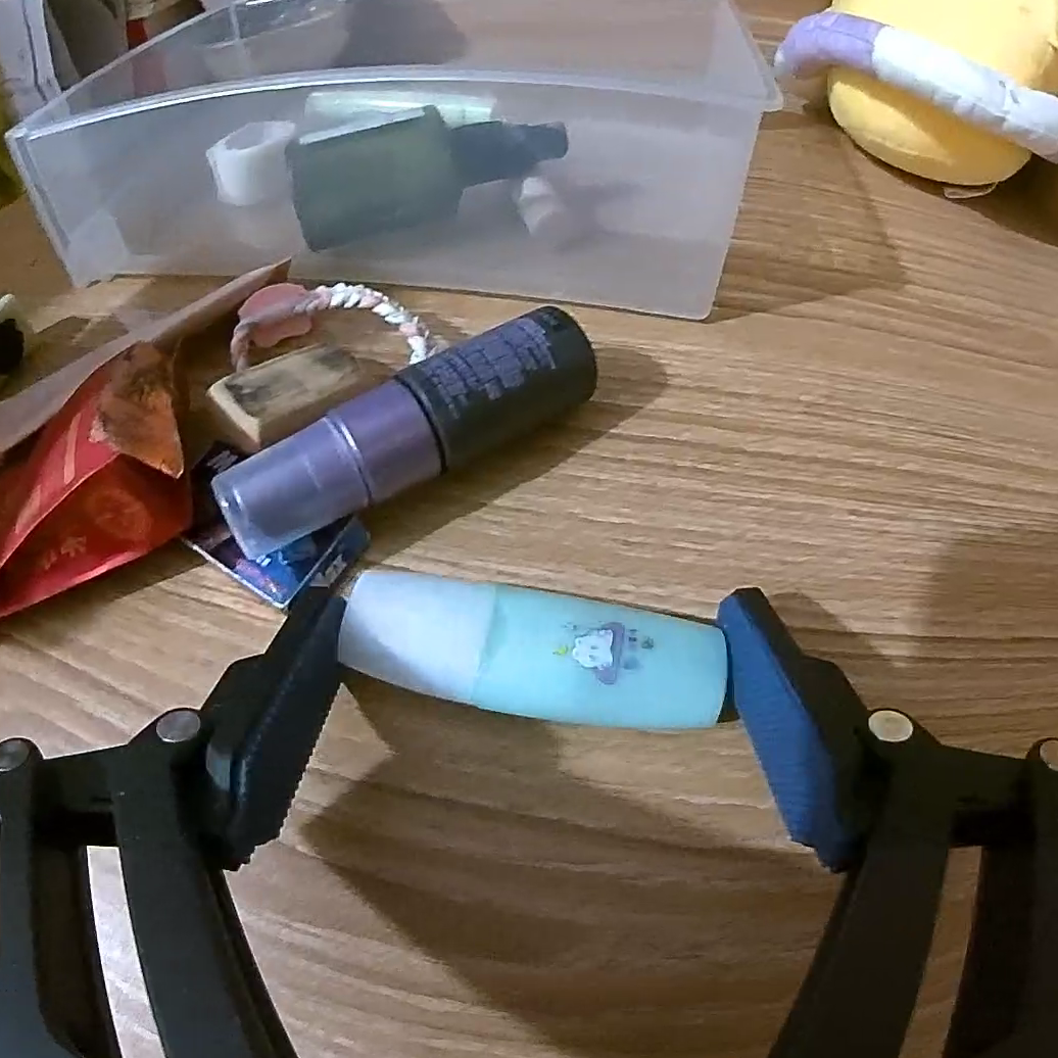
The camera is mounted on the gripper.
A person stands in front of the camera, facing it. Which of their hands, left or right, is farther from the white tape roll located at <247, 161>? Left.
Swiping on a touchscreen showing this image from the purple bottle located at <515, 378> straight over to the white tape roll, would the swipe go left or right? Left.
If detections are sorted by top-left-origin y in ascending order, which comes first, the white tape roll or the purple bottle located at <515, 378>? The white tape roll.
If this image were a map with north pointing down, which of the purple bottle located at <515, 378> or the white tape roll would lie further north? The purple bottle.
